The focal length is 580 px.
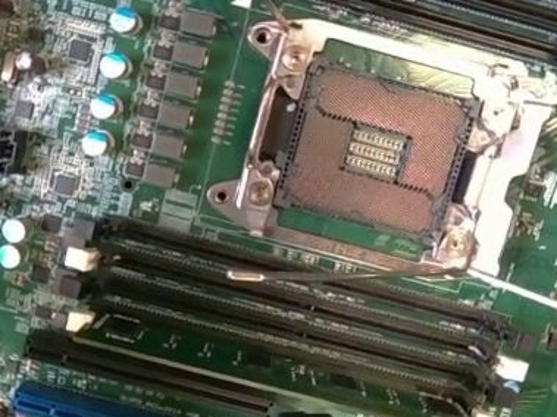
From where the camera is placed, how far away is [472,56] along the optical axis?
0.199 meters

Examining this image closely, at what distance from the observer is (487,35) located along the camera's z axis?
19.4 centimetres

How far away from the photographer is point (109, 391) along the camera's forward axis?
0.211 meters

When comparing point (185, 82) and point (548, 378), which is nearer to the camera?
point (185, 82)

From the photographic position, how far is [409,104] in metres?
0.199

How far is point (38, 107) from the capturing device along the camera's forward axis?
19.6cm

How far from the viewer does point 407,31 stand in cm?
19.7

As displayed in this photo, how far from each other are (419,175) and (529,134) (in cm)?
3.7

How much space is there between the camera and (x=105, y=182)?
0.657ft

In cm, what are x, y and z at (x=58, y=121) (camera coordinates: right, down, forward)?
(-7.6, -3.0, 19.7)

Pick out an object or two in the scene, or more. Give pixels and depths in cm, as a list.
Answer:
- motherboard (230, 113): 19.9 cm

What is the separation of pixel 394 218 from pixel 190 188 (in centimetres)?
7.2

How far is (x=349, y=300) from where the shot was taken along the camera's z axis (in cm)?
20.8

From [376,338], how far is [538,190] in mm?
77

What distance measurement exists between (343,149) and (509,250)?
0.070 meters

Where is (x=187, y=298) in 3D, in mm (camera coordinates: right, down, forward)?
(-32, 32, 203)

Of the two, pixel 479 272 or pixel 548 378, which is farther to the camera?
pixel 548 378
